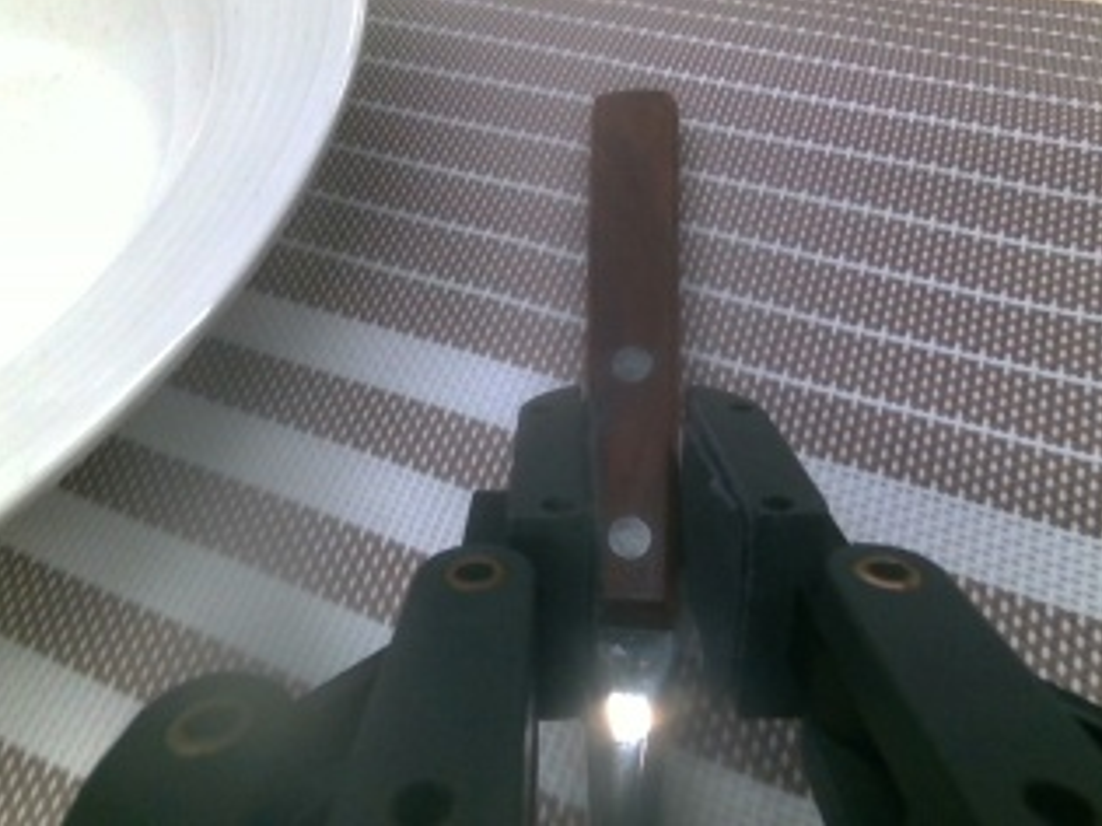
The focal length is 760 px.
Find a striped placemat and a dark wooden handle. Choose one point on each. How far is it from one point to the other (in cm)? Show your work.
Striped placemat: pixel (935, 218), depth ~ 13.0 cm
Dark wooden handle: pixel (634, 117), depth ~ 11.6 cm
Offset in the image plane ~ 5.4 cm
Depth offset = 13.0 - 11.6 = 1.4 cm
Straight-line distance = sqrt(offset in the image plane**2 + depth offset**2) = sqrt(5.4**2 + 1.4**2) = 5.6 cm
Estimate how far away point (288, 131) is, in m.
0.108
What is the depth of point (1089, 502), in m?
0.104
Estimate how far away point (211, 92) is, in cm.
12.7
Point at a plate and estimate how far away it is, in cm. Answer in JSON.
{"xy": [78, 127], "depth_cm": 15.4}
